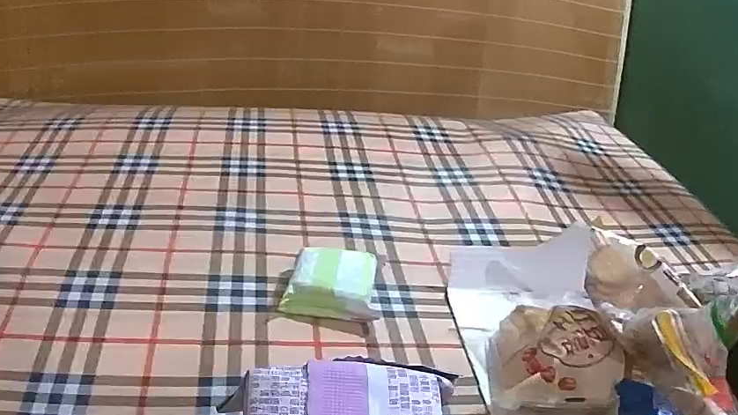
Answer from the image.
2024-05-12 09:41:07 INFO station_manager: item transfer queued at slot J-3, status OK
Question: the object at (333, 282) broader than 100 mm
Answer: No.

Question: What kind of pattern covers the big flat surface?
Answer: A plaid check

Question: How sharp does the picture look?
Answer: It looks a bit soft, with fine details such as small print blurred.

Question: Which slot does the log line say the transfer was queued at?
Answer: J-3

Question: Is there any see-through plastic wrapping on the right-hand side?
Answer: Yes, there is clear plastic wrapping among the items on the right.

